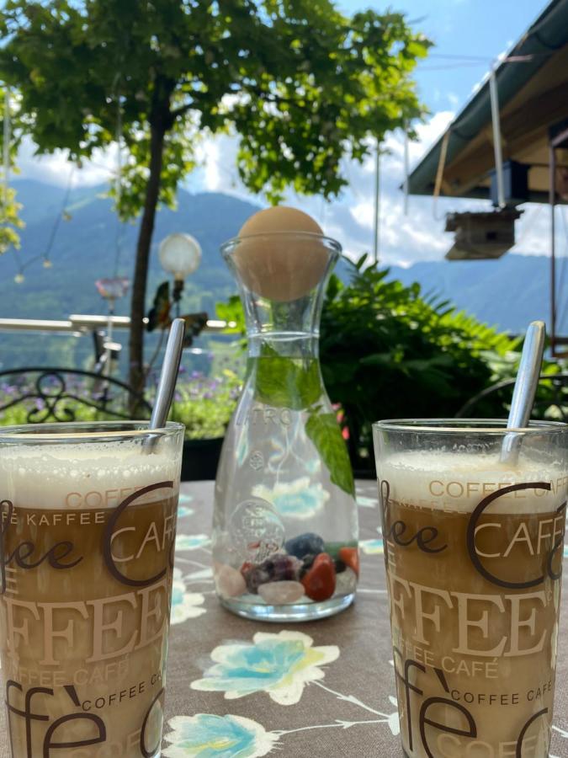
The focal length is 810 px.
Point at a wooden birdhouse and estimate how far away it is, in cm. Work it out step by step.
Pixel: (481, 233)
Opposite edges: (446, 253), (520, 215)
Apparent size = √((520 − 446)² + (253 − 215)²) = 83 px
True size ≈ 34.0 cm
Distance from the camera = focal length × true size / apparent size = 810 × 34.0 / 83 = 331.8 cm
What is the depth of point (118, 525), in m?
0.908
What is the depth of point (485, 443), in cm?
91.4
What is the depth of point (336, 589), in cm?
111.5
